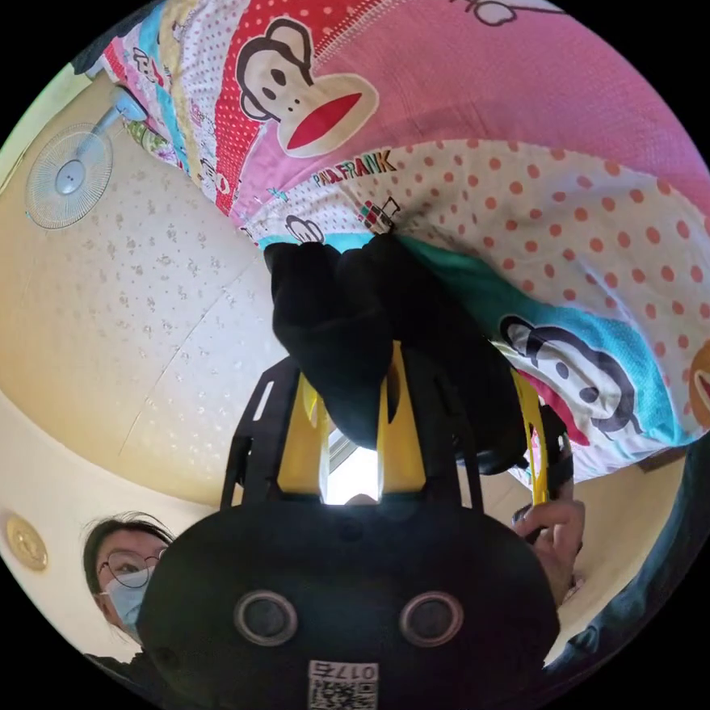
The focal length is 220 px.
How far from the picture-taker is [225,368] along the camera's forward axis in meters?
1.43

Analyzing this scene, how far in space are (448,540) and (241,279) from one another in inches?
58.10

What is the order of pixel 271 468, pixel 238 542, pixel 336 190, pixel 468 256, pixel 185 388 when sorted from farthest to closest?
pixel 185 388 → pixel 336 190 → pixel 468 256 → pixel 271 468 → pixel 238 542

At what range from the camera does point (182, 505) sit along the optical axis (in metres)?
1.61

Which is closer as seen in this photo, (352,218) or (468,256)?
(468,256)

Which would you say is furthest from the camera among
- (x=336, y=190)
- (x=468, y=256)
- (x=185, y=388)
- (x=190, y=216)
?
(x=185, y=388)

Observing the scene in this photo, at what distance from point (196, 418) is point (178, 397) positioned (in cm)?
23.5

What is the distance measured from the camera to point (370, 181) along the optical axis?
193mm

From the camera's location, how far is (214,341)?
1.30 meters

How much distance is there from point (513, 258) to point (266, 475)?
0.639ft

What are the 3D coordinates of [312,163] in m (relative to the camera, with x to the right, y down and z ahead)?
(-0.054, -0.251, 0.229)

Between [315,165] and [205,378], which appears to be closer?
[315,165]

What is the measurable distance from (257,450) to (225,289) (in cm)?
143.3

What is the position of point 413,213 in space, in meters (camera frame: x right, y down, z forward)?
(0.056, -0.134, 0.187)

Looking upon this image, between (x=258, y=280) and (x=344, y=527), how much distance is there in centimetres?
147.1

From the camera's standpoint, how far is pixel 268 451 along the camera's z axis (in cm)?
6.7

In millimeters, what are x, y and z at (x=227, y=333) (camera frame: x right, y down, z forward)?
(-833, -144, 1326)

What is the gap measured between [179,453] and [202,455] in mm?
209

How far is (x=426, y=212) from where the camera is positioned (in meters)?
0.17

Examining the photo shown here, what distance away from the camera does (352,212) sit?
270mm

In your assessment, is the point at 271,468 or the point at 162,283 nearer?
the point at 271,468

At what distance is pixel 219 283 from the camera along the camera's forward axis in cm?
117.0

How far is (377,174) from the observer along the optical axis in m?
0.18
